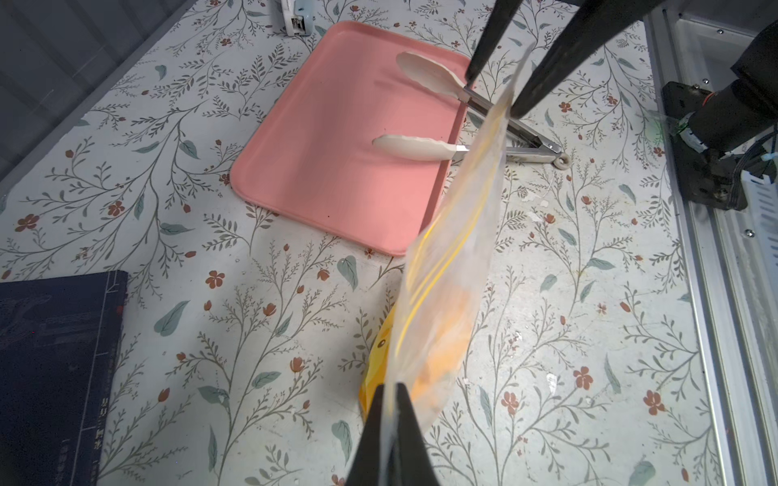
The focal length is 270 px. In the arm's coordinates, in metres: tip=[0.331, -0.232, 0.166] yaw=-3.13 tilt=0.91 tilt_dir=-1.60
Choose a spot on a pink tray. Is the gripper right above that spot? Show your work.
Pink tray: at (309, 169)
Where the gripper would land: (382, 387)
Gap right in the image ≈ -0.083 m
Gap up in the image ≈ 0.206 m
Image right, in the arm's axes = (cos(yaw), sin(yaw)) = (cos(-3.13), sin(-3.13)) = (-1.000, -0.012)
Image up, in the arm's axes = (-sin(yaw), cos(yaw)) = (0.012, -1.000)
Move = gap right × image right + gap up × image up = -0.083 × (-1.000, -0.012) + 0.206 × (0.012, -1.000) = (0.085, -0.205) m
Target = tip + move = (0.331, -0.232) + (0.085, -0.205) = (0.416, -0.437) m
Length of the move = √(0.085² + (-0.205)²) = 0.222 m
Lined up (within 0.02 m)? 0.222 ≥ 0.02, so no
